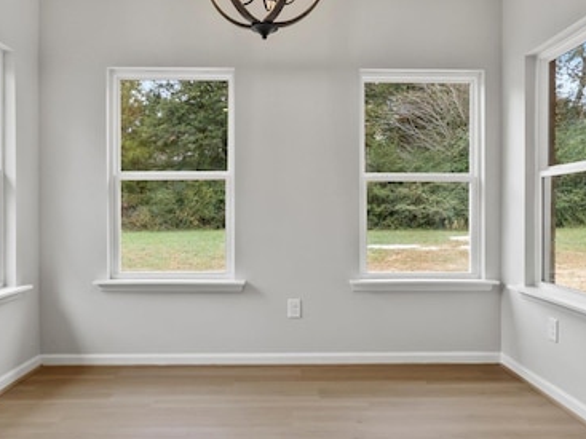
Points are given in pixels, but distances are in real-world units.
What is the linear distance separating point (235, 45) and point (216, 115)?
1.65 ft

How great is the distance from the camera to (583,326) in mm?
2984

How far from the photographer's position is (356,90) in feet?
12.9

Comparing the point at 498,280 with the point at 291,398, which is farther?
the point at 498,280

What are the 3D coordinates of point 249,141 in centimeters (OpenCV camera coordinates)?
(-30, -55, 392)

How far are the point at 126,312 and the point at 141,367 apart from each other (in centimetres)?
40

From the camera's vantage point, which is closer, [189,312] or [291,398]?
[291,398]

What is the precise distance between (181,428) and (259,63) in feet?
7.92

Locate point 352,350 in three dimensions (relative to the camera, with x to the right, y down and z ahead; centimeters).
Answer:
(42, 92, 399)

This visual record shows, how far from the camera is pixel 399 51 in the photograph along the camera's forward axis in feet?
13.0

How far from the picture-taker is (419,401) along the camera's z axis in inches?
128

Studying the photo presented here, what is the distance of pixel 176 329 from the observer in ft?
12.9

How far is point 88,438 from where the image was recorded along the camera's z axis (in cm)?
273

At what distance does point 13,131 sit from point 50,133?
34 cm

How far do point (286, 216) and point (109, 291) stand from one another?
1342 mm

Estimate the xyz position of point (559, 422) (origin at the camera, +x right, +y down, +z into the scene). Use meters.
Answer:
(1.39, 1.06, 2.97)

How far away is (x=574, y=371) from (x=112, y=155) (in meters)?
3.18

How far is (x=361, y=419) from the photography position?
2985 millimetres

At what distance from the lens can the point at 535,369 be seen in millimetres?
3538

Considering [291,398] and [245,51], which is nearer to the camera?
[291,398]

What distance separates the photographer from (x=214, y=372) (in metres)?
3.78
